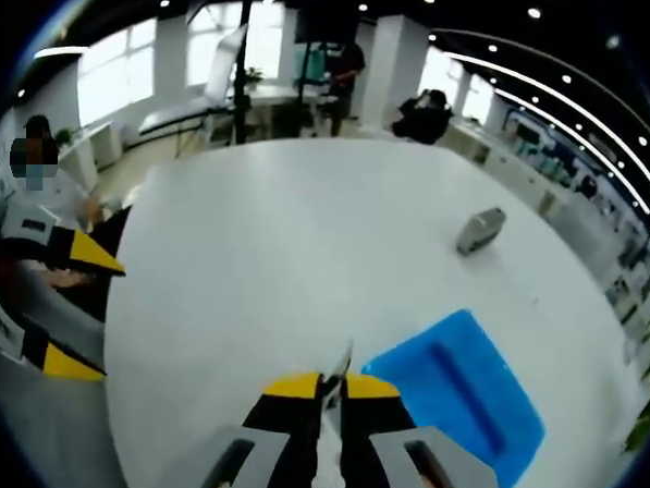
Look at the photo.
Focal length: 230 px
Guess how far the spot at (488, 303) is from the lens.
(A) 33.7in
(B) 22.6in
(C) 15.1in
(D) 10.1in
D

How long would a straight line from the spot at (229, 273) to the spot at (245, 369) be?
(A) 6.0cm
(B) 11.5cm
B

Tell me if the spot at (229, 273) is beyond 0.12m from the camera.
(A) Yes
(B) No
A

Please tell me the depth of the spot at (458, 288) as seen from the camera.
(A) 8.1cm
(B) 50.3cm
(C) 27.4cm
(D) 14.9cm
C

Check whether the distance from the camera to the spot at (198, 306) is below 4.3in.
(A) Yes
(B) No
B

